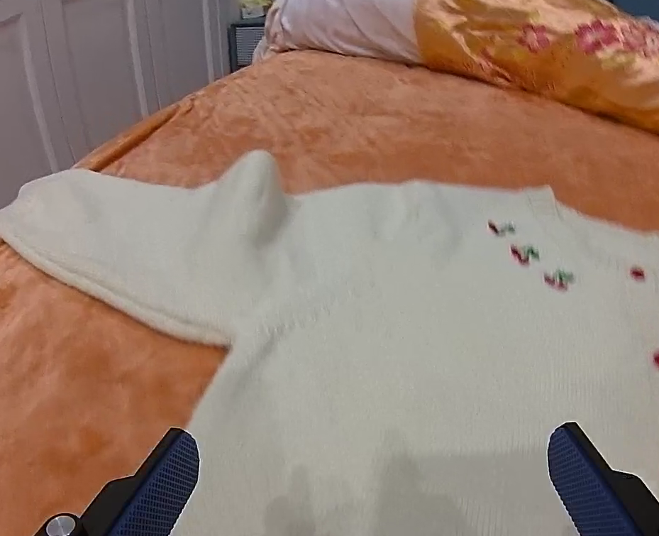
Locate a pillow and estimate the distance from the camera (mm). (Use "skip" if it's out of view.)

<352, 3>, 735mm

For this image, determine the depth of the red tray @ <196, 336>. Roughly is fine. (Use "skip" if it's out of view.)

skip

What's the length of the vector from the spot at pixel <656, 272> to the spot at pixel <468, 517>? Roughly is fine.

253mm

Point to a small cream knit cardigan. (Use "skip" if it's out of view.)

<409, 343>

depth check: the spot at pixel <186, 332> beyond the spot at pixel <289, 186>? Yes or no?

No

